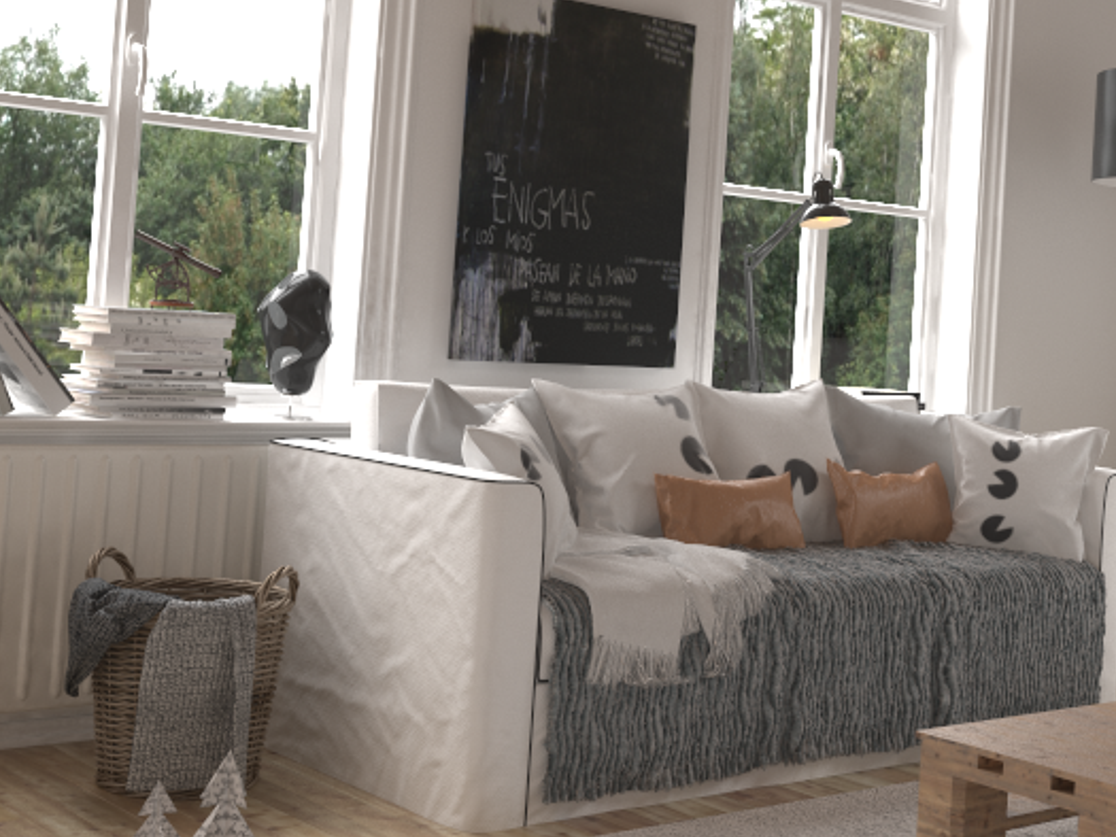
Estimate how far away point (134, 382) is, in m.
4.072
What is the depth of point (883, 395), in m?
5.535
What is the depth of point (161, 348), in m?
4.082
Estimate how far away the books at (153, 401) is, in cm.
407.0
